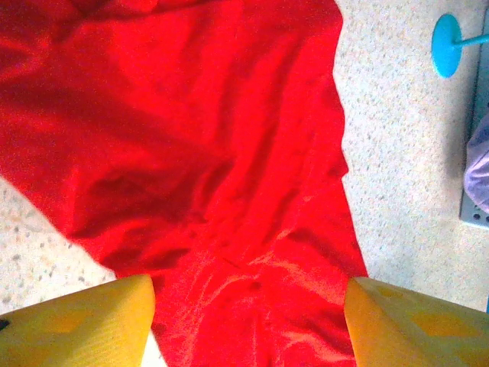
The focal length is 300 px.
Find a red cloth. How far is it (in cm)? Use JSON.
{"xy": [172, 130], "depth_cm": 18.8}
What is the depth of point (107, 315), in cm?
6.6
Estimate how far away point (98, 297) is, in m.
0.074
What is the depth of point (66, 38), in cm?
15.2
